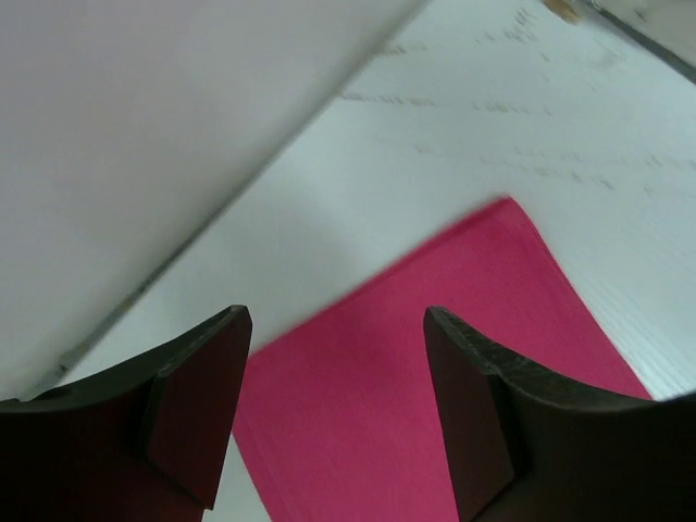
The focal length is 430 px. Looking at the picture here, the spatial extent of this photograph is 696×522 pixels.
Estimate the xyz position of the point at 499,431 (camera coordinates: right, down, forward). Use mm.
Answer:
(26, 29, 75)

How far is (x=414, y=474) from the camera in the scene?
225mm

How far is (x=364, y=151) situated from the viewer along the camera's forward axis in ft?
0.83

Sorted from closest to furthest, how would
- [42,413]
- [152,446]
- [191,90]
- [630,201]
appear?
[42,413], [152,446], [191,90], [630,201]

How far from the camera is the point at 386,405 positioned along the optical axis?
0.23 meters

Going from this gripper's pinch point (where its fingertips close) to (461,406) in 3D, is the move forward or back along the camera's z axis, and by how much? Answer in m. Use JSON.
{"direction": "back", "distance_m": 0.049}

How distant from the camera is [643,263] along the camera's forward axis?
0.708ft

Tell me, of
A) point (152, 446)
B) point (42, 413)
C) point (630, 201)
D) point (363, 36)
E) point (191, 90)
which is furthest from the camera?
point (363, 36)

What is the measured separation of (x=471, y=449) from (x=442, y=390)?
2.8 centimetres

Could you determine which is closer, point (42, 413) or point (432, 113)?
point (42, 413)

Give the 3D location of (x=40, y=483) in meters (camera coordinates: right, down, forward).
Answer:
(-0.041, 0.028, 0.055)

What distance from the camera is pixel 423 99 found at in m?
0.25

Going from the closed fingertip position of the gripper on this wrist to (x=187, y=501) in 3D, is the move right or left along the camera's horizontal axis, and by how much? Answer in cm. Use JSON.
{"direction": "left", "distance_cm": 3.1}

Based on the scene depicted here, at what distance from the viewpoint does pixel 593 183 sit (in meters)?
0.23

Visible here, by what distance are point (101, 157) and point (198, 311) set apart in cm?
10.9

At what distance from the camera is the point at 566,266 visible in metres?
0.22

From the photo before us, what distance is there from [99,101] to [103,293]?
0.14m

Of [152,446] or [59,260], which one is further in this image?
[59,260]

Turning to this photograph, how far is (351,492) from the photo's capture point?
0.23m

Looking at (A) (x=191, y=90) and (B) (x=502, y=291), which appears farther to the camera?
(B) (x=502, y=291)

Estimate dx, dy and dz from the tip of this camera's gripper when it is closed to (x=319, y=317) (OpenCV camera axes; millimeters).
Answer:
(-13, 12, 97)

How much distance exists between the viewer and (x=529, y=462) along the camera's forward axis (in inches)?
2.49

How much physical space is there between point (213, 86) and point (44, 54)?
0.07m

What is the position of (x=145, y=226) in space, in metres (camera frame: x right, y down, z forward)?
(-0.120, -0.024, 0.247)

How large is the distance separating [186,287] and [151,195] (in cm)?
6.4

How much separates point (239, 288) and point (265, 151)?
0.09 meters

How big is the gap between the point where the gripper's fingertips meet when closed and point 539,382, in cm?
8.2
